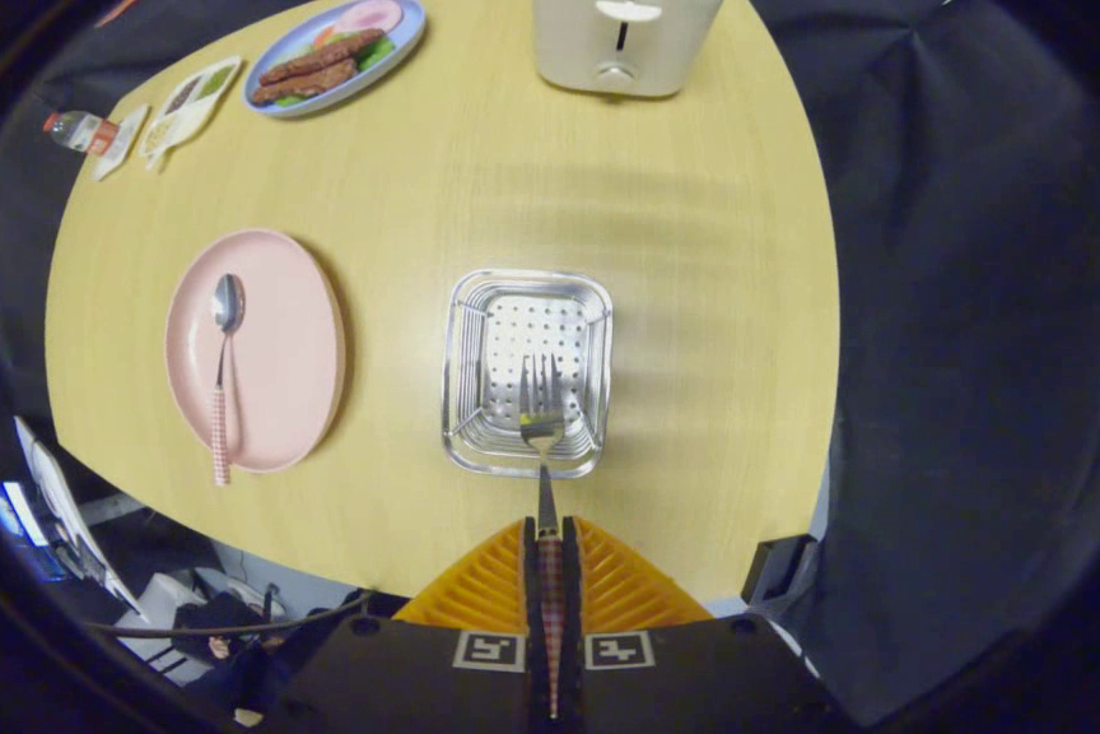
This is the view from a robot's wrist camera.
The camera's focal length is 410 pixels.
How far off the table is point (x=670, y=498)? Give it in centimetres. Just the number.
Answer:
0.0
